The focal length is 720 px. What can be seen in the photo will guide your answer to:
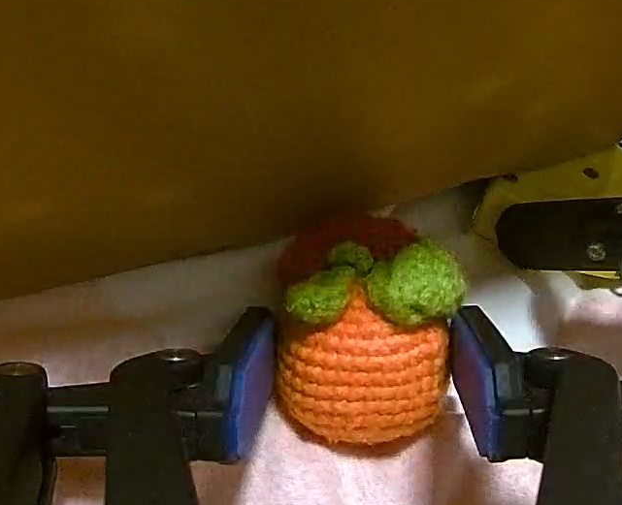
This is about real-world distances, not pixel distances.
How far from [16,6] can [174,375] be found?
0.188 feet

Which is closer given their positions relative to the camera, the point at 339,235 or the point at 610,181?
the point at 339,235

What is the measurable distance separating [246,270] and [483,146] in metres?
0.07

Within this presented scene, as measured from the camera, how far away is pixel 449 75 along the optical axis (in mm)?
138

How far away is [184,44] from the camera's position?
0.331ft

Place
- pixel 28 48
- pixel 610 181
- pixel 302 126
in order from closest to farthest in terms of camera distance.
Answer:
pixel 28 48 < pixel 302 126 < pixel 610 181

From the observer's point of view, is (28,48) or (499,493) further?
(499,493)

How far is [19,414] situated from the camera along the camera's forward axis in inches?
3.40

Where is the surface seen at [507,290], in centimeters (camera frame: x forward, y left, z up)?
(19.5, -5.4, -1.1)

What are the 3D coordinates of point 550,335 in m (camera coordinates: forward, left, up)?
(0.192, -0.065, -0.024)

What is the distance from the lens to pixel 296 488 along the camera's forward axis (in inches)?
5.90

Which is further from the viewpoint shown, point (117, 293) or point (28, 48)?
point (117, 293)

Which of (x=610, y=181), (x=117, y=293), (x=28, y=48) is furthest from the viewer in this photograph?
(x=610, y=181)

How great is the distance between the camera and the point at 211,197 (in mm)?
144

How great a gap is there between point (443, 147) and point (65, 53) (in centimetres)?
9.8

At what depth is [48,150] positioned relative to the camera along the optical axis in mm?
110

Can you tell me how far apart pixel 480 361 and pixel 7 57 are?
8.7 cm

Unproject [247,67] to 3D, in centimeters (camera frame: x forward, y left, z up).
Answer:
(11.1, 1.0, 2.9)

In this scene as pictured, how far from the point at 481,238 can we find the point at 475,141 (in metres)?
0.04

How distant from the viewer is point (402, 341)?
0.14 meters

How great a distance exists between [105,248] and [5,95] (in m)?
0.06

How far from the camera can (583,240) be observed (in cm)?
16.8

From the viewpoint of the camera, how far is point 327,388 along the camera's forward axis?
14.2cm
